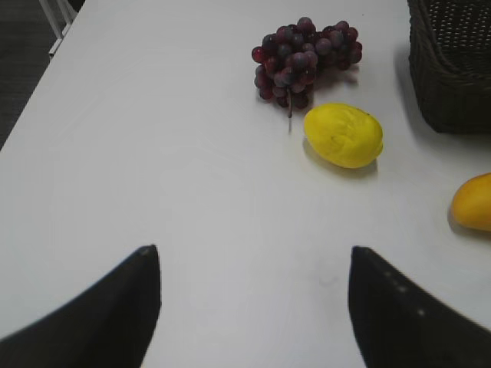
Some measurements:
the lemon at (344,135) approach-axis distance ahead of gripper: 26.6 centimetres.
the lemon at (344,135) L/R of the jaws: Right.
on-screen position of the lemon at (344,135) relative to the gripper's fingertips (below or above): Above.
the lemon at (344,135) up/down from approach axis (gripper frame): Down by 2.4 centimetres.
